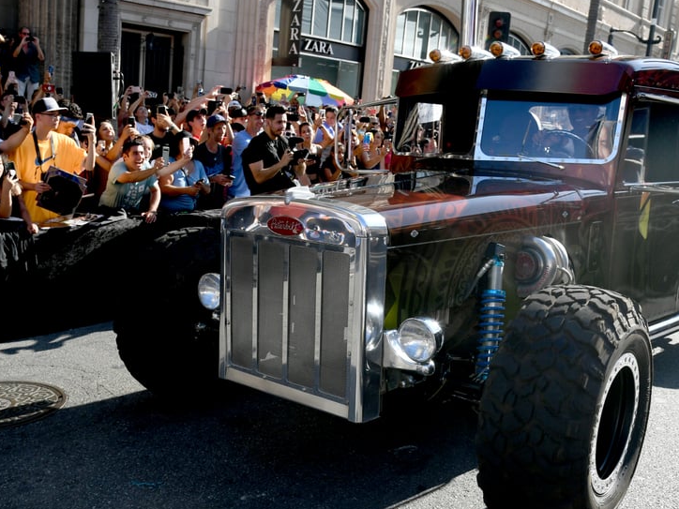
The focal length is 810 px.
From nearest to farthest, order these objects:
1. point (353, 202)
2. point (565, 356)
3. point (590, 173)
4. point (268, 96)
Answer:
point (565, 356), point (353, 202), point (590, 173), point (268, 96)

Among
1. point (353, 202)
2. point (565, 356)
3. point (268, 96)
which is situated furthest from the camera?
point (268, 96)

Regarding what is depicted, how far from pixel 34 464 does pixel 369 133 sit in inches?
267

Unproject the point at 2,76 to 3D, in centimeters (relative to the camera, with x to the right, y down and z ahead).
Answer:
(-595, -314, 1476)

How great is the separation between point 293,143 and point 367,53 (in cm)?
1620

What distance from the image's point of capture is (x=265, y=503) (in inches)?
156

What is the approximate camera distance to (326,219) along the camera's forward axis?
12.3ft

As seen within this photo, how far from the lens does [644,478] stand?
14.6 ft

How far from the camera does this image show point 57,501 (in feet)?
12.9

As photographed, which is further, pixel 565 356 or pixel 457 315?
pixel 457 315

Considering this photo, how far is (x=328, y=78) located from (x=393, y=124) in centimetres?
1765

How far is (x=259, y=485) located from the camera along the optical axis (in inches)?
164

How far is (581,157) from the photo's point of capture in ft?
16.1

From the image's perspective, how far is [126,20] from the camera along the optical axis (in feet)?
57.9

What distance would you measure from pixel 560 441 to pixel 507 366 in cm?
39

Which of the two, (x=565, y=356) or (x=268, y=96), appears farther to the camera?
(x=268, y=96)

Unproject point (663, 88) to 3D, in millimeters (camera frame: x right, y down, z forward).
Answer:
(2121, -1087, 5248)

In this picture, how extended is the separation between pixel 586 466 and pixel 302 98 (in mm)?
15261

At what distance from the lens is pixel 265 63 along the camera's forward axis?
2051 cm

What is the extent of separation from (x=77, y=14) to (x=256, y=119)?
9.43 meters

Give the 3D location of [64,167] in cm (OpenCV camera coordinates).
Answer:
(-259, -82, 781)

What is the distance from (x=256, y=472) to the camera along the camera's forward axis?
4303 mm

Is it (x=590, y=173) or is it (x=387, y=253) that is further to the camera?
(x=590, y=173)
